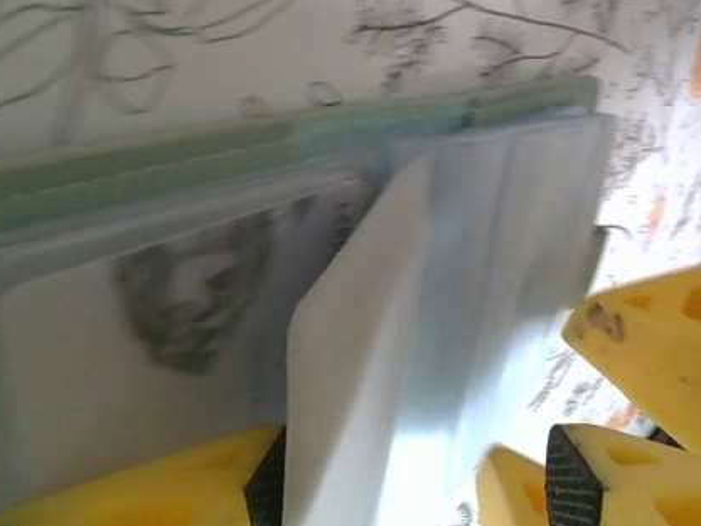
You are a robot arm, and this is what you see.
What's the depth of the spot at pixel (401, 442) in this frame?
[a] 16.0 cm
[b] 31.4 cm
[c] 61.4 cm
Answer: a
How far away does the spot at pixel (268, 469) sit from the point where this was shot?
[a] 4.2 cm
[b] 7.9 cm
[c] 2.3 cm
Answer: b
I want to know how far the spot at pixel (664, 472) is from the camera.
[a] 13.9 cm
[b] 27.0 cm
[c] 7.2 cm
[d] 3.7 cm
Answer: c
Next: the spot at pixel (481, 17) or the spot at pixel (250, 504), which is closer to the camera?
[a] the spot at pixel (250, 504)
[b] the spot at pixel (481, 17)
Answer: a
For the log: distance between the spot at pixel (664, 472) and the spot at pixel (250, 504)?
[a] 2.1 cm
[b] 4.5 cm
[c] 0.9 cm
[d] 0.4 cm
Answer: b
Estimate the distance from the camera to the spot at pixel (44, 189).
[a] 59.1 cm
[b] 29.9 cm
[c] 15.1 cm
[d] 7.6 cm
Answer: d
